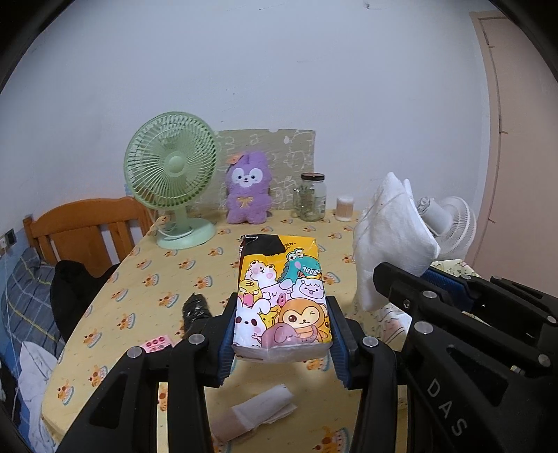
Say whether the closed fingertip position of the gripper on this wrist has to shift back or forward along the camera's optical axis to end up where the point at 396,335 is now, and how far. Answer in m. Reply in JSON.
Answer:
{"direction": "forward", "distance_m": 0.029}

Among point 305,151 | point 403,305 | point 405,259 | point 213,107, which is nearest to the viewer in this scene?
point 403,305

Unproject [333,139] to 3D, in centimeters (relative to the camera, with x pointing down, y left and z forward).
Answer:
(-35.7, -17.8, 65.5)

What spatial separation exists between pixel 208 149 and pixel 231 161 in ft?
0.66

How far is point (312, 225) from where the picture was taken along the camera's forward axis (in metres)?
0.61

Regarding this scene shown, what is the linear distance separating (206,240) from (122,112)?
57.3 centimetres

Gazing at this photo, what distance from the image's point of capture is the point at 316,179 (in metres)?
0.59

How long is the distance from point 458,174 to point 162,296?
125.9 centimetres

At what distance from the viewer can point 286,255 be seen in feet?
0.41

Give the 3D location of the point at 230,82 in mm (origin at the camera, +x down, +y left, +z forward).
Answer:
(-509, 160, 522)

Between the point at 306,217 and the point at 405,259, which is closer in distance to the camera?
the point at 405,259

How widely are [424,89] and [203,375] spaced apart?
1.07m

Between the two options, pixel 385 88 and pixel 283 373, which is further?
pixel 385 88

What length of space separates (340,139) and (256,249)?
2.222 feet

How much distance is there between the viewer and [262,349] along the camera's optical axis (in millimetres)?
87

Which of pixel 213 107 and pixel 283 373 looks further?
pixel 213 107

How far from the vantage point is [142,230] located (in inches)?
25.84

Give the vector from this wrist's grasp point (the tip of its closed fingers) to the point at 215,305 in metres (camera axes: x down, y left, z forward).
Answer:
(0.065, 0.106, 0.195)

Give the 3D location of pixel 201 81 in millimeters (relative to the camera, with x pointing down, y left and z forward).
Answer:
(-517, 256, 501)

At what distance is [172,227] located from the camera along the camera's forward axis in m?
0.54

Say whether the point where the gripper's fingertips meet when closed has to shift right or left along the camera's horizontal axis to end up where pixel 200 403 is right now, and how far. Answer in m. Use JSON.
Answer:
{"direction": "left", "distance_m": 0.023}

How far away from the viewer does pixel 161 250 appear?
0.49 metres

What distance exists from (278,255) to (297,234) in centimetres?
44.6

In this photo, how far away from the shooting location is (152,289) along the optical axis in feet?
1.15

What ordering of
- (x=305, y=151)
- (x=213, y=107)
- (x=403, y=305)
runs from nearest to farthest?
(x=403, y=305) < (x=213, y=107) < (x=305, y=151)

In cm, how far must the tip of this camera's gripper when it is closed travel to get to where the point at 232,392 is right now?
15.8

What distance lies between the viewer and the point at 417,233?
4.06 inches
